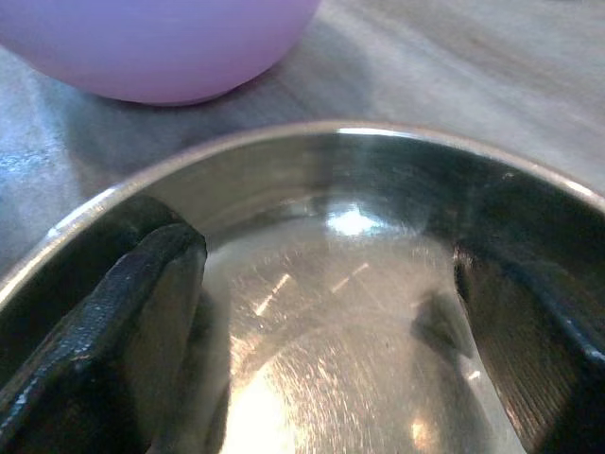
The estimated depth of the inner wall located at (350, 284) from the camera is 111 millimetres.
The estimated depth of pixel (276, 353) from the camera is 101 millimetres.
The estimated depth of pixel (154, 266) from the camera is 72 millimetres.
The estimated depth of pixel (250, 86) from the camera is 153 millimetres.
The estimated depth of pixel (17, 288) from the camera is 76 millimetres.
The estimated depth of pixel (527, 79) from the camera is 160 millimetres.
